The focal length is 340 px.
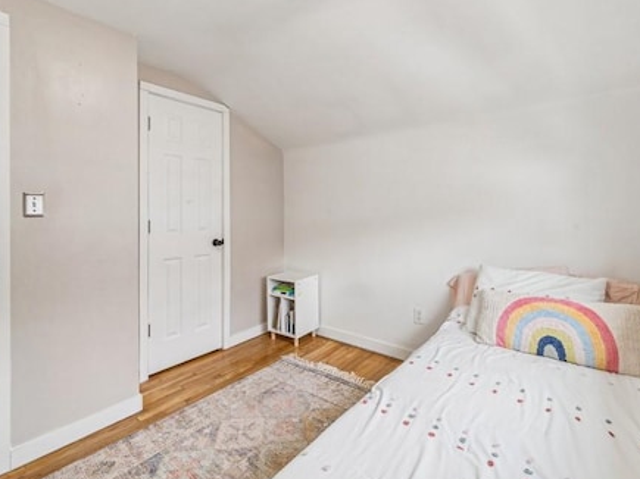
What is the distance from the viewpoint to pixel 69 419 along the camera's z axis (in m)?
1.87

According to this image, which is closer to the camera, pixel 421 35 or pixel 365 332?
pixel 421 35

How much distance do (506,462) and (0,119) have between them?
239 cm

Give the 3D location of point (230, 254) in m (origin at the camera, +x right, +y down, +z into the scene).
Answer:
(-0.77, 0.13, 3.02)

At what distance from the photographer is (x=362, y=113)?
2560 millimetres

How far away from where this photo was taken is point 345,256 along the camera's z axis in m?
3.08

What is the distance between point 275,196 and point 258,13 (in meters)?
1.82

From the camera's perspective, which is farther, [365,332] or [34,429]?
[365,332]

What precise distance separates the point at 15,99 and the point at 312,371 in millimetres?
2333

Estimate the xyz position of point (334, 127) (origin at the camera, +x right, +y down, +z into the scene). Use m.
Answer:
(0.13, -0.95, 2.82)

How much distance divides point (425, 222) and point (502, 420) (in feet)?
5.36

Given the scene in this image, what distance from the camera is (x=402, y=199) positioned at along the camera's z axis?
2697mm

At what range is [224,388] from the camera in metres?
2.35

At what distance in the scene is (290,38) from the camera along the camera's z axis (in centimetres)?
198

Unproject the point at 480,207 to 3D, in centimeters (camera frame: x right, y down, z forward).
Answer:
(113, -23, 234)

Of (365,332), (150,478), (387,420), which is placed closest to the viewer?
(387,420)

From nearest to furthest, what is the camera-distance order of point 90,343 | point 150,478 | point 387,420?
point 387,420 < point 150,478 < point 90,343

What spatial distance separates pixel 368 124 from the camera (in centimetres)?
267

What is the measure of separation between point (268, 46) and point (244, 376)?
2.23 meters

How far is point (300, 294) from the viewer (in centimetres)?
307

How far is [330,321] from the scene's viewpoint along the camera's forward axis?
3228mm

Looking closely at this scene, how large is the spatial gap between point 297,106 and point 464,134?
50.1 inches
